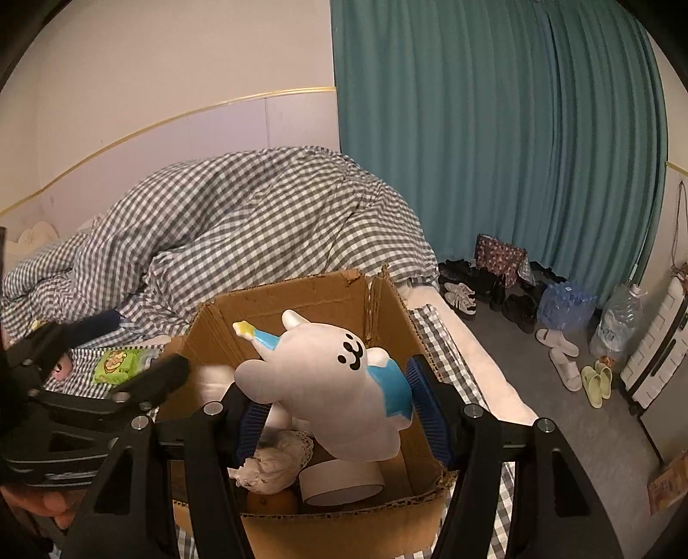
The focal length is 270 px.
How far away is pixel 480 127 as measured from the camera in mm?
1224

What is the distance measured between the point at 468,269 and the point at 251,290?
5.284 ft

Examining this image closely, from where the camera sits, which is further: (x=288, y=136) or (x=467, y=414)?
(x=288, y=136)

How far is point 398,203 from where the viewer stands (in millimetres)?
621

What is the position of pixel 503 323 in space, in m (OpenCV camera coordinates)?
(0.902, 0.199, 1.300)

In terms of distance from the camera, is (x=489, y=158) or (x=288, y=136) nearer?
(x=288, y=136)

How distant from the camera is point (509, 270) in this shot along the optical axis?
1.545 m

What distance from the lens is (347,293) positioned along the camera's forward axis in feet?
1.204

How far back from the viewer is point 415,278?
53.4 cm

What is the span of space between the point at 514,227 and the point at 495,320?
2.715 ft

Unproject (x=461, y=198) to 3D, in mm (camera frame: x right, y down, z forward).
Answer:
(737, -561, 1485)

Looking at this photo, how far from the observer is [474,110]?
116.4 cm

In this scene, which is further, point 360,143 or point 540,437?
point 360,143

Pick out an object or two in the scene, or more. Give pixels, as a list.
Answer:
- green packet (118, 363)

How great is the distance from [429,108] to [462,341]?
131.4 cm

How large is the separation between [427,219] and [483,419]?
5.236 ft

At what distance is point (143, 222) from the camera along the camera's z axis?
377 millimetres

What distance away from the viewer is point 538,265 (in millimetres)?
1744
